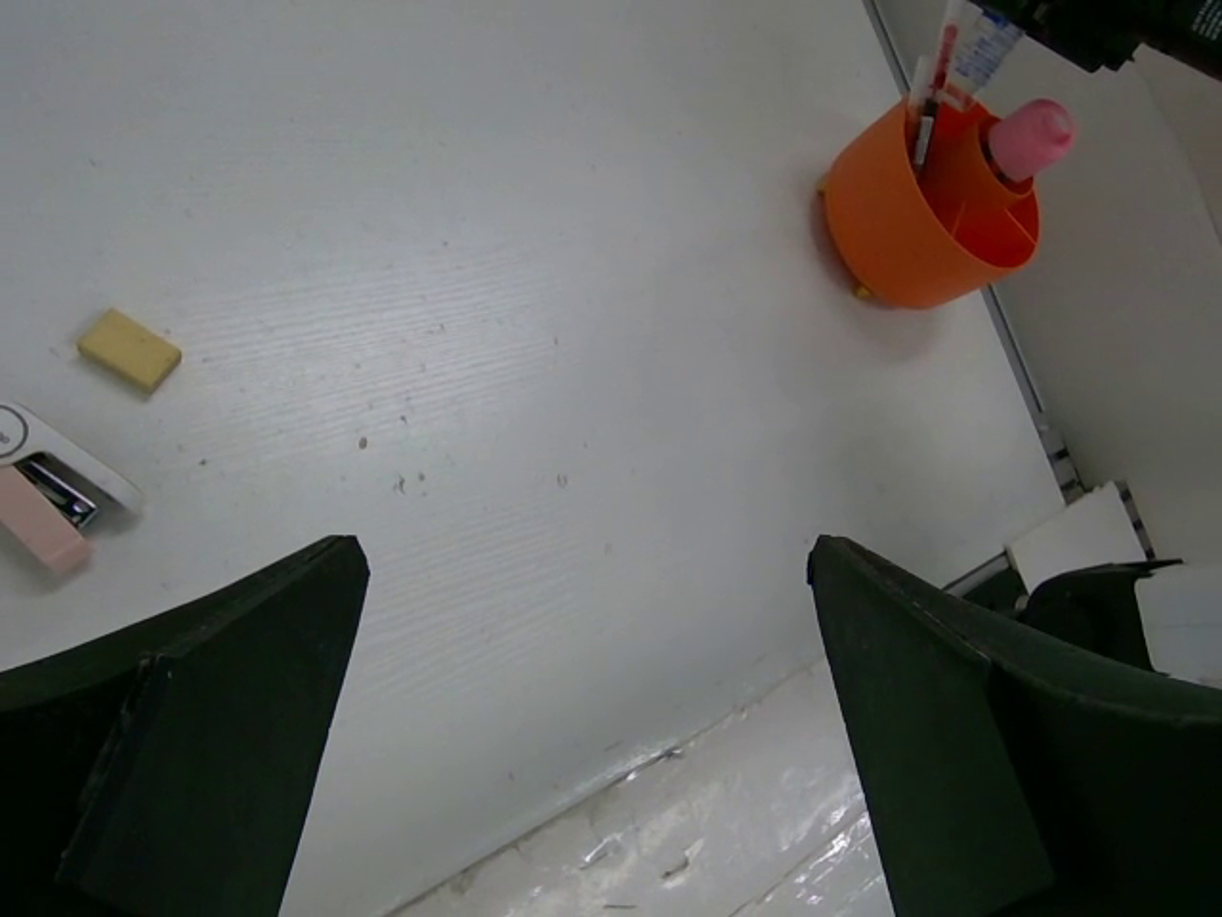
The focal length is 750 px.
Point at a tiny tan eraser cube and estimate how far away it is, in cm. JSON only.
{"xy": [117, 342], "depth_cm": 31.3}
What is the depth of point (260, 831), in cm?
10.7
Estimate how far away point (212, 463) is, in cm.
33.0
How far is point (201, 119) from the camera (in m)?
0.36
